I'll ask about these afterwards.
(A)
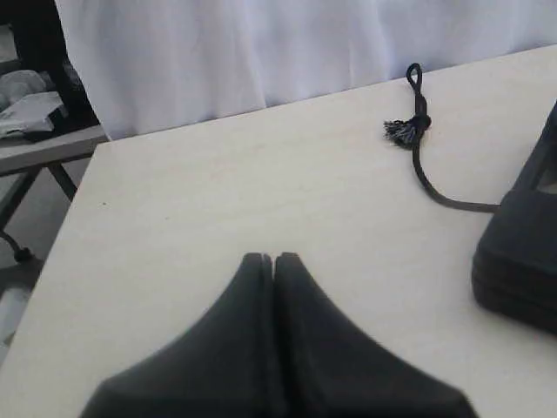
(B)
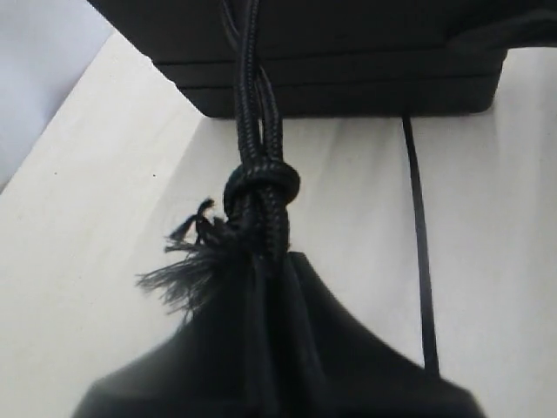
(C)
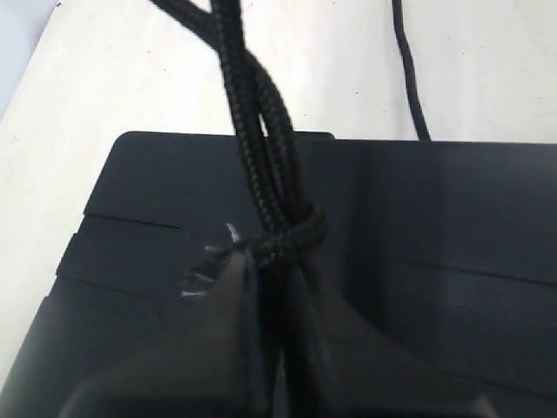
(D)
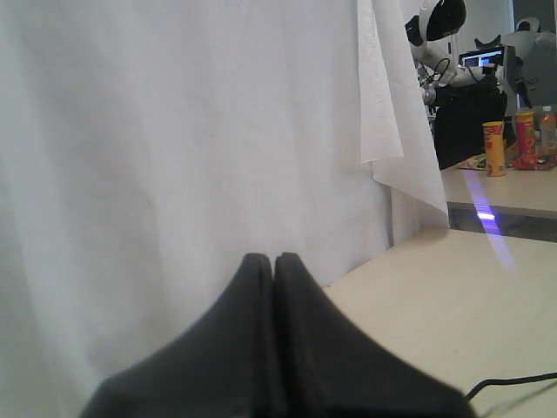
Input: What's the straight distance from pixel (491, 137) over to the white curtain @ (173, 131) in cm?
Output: 147.3
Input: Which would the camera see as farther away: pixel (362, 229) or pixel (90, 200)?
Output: pixel (362, 229)
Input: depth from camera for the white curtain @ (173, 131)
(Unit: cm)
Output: 66.2
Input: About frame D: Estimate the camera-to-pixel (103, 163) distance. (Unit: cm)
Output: 59.5
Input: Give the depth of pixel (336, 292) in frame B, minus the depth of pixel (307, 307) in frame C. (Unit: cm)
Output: 22.6
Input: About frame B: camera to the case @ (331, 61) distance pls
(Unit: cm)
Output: 31.7
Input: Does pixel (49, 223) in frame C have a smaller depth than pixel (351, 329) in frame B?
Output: no
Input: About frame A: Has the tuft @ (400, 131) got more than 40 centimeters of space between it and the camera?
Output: yes
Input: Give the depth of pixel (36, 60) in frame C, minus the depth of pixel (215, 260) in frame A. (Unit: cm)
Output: 7.6
